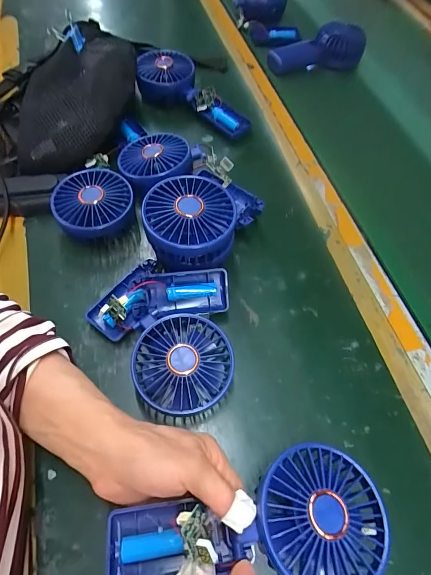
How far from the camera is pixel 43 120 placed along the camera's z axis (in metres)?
0.428

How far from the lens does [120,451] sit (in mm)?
219

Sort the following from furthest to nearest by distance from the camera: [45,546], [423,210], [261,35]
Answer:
[423,210]
[261,35]
[45,546]

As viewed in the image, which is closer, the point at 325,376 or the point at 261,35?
the point at 325,376

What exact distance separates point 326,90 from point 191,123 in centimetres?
31.5

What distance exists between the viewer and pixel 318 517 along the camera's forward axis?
22.7cm

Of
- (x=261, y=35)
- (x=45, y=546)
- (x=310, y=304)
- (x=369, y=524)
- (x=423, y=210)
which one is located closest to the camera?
(x=369, y=524)

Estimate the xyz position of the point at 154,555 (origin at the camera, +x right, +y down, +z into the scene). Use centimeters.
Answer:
(-3.9, 17.1, 22.0)

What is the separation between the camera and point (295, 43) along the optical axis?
611 millimetres

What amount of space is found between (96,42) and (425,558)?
71.8 cm

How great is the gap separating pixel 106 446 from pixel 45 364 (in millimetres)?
80

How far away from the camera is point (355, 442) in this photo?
31.0 centimetres

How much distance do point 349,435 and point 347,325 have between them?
11.0cm

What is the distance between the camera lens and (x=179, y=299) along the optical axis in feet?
1.110

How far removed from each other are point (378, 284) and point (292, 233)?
11.5 cm

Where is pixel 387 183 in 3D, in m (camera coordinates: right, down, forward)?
(0.392, -0.236, 0.787)

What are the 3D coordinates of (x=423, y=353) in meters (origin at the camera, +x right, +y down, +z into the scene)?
(0.214, 0.068, 0.356)

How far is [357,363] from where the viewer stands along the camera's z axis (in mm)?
347

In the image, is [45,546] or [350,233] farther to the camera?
[350,233]

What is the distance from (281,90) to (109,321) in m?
0.568

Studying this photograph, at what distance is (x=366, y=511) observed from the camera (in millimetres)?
232

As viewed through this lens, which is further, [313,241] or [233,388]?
[313,241]

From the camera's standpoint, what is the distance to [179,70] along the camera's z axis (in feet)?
1.709
